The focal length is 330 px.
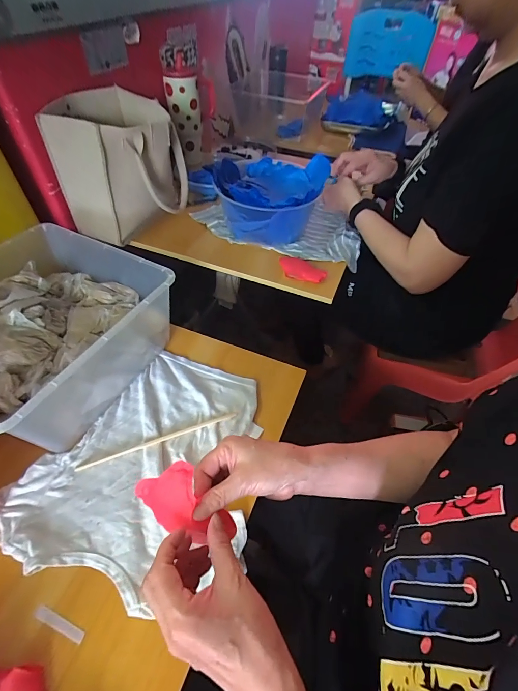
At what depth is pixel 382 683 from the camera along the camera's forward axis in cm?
22.8

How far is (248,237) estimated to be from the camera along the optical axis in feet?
2.295

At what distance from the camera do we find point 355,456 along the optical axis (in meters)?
0.358

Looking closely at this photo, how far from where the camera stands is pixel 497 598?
0.618 ft

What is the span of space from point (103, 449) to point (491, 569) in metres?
0.445

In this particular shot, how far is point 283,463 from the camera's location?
1.062 feet

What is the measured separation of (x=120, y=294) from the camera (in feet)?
1.823

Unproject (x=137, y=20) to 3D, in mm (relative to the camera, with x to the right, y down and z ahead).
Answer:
(-266, -709, 710)

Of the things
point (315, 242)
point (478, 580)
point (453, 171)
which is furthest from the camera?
point (315, 242)

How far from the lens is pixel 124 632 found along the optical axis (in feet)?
1.116

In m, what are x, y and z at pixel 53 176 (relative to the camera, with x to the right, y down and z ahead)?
(-0.416, -0.342, 0.658)

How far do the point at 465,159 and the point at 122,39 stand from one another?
2.474 feet

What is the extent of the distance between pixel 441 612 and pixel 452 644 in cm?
1.7

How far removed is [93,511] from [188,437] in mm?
144

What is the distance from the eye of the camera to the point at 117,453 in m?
0.456

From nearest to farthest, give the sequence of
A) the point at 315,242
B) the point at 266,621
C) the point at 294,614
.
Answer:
the point at 266,621 < the point at 294,614 < the point at 315,242

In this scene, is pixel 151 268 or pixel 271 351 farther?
pixel 271 351

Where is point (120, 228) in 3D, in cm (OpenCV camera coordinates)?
(-28.4, -24.1, 66.8)

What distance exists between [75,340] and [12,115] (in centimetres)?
42.5

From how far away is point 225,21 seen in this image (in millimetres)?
976

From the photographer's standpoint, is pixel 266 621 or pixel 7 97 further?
pixel 7 97

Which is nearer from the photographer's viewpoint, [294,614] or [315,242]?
[294,614]

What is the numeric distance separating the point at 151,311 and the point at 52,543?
329 millimetres
